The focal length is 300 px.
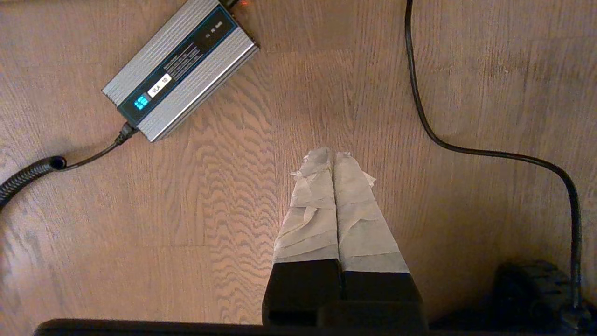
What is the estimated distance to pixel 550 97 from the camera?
18.89 inches

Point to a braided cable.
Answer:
[28, 174]

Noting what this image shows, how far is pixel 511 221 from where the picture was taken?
21.17 inches

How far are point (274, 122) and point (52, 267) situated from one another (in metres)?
0.53

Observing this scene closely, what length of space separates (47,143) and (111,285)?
295mm

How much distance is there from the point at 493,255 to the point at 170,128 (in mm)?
605

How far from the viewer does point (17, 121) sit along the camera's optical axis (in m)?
0.52

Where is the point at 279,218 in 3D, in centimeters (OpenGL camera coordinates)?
(-3.5, -8.4, -54.8)

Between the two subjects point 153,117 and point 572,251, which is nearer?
point 572,251

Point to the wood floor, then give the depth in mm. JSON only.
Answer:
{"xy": [233, 210], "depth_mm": 549}

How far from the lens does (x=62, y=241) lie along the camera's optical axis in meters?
0.58

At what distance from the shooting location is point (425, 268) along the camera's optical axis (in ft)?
1.86

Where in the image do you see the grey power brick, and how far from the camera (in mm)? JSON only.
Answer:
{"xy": [179, 68], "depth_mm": 436}

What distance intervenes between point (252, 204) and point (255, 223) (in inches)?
1.51

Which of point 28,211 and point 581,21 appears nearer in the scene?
point 581,21

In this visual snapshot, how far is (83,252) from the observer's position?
1.928 feet

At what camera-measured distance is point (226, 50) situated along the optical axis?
428 mm

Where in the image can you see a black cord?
(422, 112)

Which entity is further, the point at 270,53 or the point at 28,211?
the point at 28,211

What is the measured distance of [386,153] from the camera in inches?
20.15

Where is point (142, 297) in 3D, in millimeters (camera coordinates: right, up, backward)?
(-315, -252, -609)
